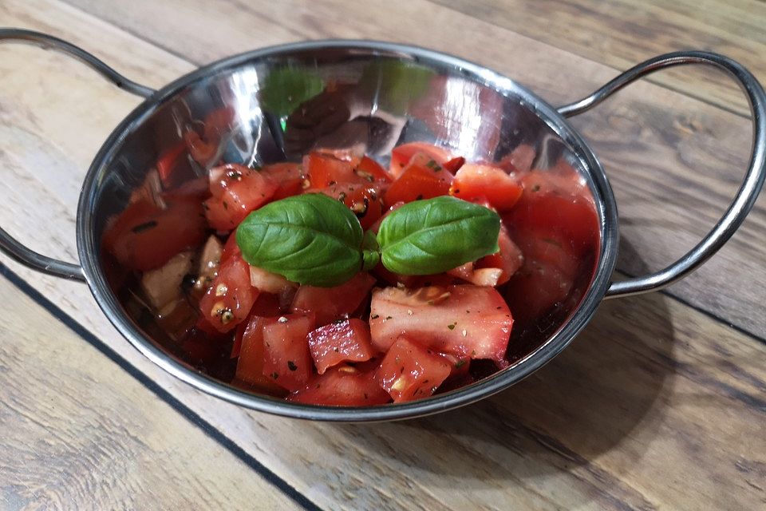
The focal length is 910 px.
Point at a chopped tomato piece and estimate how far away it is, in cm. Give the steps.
Location: (443, 320)
Edge pixels: (371, 312), (510, 326)
Size in pixels = sqrt((510 - 371)^2 + (326 - 312)^2) = 140 px
Real size ≈ 3.6 cm
Depth = focal length * real size / size in pixels = 910 * 3.6 / 140 = 23.4 cm
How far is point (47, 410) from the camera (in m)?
0.248
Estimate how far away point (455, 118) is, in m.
0.305
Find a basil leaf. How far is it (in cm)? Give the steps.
Location: (303, 239)
Edge pixels: (238, 231), (361, 247)
Size in pixels = sqrt((361 - 238)^2 + (247 - 231)^2) = 124 px
Real size ≈ 3.1 cm
Depth = focal length * real size / size in pixels = 910 * 3.1 / 124 = 22.8 cm
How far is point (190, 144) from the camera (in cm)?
29.2
